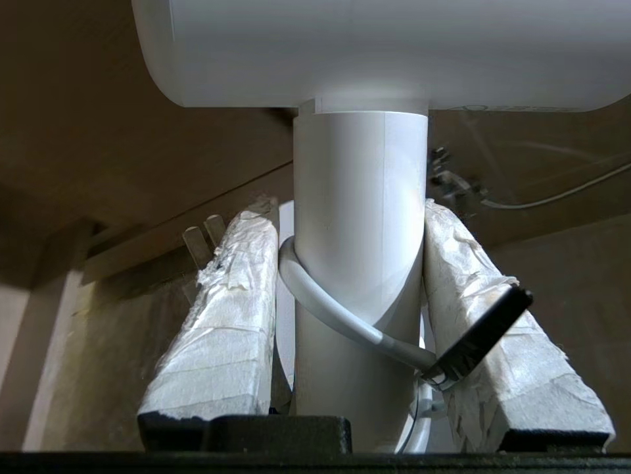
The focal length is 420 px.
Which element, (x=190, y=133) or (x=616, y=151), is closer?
(x=190, y=133)

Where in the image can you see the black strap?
[482, 336]

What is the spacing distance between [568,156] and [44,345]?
90.6 cm

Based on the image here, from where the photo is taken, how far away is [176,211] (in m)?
0.516

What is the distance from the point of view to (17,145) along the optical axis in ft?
1.303

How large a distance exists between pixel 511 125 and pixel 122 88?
62.2 cm

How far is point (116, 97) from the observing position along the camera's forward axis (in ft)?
1.130

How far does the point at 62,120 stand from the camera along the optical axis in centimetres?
36.9

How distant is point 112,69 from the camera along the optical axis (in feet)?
1.048

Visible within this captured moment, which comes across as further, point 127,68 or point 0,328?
point 0,328

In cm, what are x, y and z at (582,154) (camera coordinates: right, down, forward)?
(49.3, -15.3, 77.5)

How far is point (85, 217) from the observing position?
20.94 inches

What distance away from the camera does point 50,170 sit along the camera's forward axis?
436mm

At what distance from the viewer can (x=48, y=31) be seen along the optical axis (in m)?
0.289

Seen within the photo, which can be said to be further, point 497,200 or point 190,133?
point 497,200

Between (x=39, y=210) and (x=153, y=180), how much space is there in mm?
191

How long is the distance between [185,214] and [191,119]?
0.177 metres

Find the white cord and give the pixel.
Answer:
(337, 316)

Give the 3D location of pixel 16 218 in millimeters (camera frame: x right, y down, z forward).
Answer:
(-390, -25, 542)
